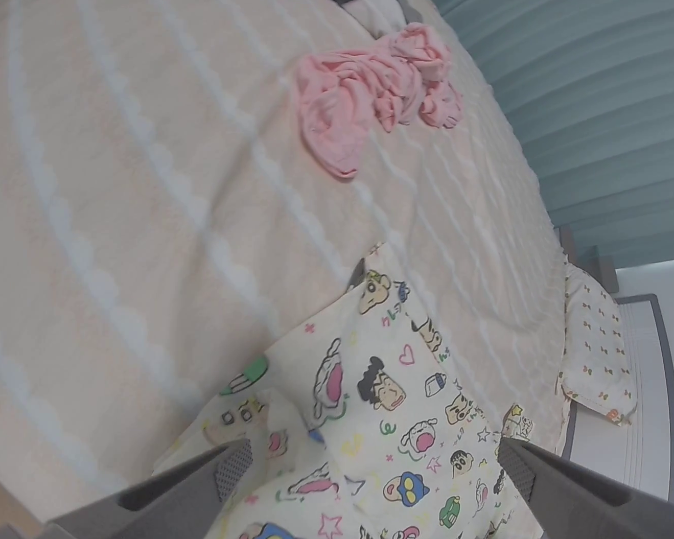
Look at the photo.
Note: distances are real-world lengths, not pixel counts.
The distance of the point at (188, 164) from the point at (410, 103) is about thirty centimetres.
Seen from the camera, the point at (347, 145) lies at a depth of twenty-seven centimetres.
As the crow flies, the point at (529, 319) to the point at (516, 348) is fourteen centimetres.
